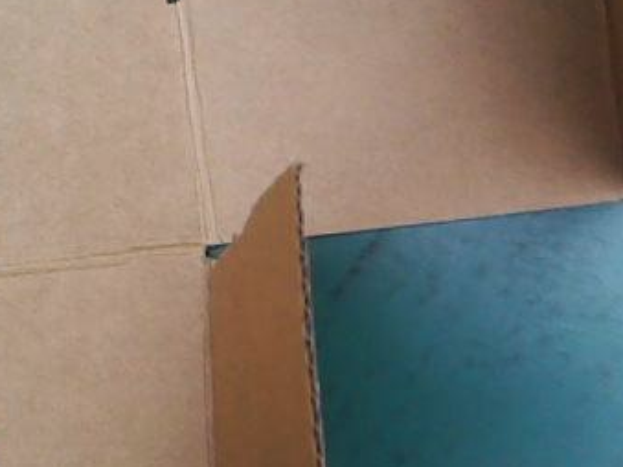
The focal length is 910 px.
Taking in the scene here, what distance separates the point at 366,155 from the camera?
0.219 metres

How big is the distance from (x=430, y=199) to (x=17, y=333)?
10.7cm

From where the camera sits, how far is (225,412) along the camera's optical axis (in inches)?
7.97

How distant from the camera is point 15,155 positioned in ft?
0.755

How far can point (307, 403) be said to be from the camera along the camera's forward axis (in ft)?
0.442

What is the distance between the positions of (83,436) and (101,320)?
2.9cm

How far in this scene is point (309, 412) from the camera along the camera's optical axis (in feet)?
0.438

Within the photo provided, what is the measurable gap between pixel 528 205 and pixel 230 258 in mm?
72

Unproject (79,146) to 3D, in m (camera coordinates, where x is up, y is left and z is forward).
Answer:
(0.022, 0.058, 0.228)

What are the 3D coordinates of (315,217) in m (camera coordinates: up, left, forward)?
(0.004, -0.001, 0.220)

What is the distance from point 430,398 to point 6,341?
10.6 centimetres

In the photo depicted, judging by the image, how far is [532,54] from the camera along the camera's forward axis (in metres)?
0.216

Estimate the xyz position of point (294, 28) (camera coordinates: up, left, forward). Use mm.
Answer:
(50, 4, 223)

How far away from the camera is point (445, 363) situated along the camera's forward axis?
0.706 ft

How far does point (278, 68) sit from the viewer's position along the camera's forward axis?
0.223 m

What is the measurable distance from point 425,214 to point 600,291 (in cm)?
4.4

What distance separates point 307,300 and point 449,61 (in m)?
0.103

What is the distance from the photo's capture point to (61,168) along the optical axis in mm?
228
